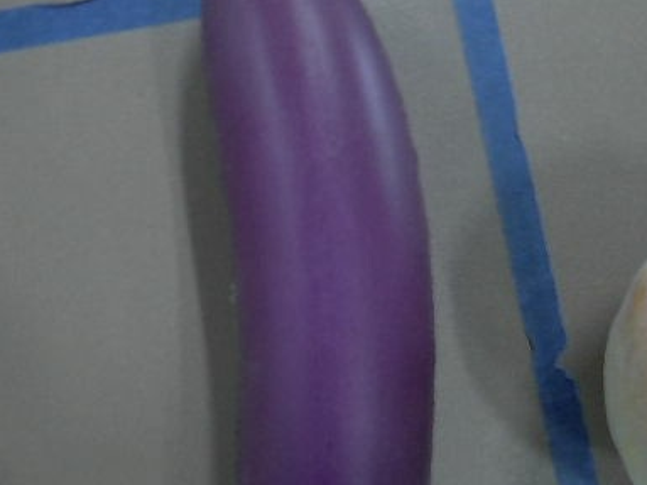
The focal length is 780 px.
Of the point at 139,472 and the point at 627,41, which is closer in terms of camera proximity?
the point at 139,472

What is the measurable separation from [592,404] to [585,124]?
6.8 centimetres

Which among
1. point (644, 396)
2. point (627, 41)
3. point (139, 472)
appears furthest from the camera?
point (627, 41)

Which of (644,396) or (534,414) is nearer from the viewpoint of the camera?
(644,396)

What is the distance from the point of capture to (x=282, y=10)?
16.2 cm

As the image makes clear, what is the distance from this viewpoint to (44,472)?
174 millimetres

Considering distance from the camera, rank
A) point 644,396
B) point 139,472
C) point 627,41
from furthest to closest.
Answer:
point 627,41, point 139,472, point 644,396

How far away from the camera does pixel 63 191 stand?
7.11 inches

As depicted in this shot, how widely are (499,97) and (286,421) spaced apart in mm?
97

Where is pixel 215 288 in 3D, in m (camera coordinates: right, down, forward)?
(-0.025, 0.011, 0.183)

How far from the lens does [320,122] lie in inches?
6.20

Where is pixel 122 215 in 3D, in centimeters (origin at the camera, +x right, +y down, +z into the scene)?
(-4.7, -0.6, 18.2)

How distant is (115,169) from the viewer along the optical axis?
0.18 m

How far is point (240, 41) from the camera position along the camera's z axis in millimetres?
163

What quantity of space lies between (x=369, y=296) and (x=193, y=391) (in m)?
0.05

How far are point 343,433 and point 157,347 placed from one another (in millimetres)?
54

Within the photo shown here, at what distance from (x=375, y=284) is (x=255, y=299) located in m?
0.03

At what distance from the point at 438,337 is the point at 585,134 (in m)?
0.06

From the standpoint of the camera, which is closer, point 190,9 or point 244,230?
point 244,230

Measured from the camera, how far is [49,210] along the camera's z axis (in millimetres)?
180

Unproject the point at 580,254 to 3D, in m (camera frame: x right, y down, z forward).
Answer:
(0.062, 0.003, 0.194)

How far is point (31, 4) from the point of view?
0.18 m

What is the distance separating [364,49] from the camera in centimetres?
16.4
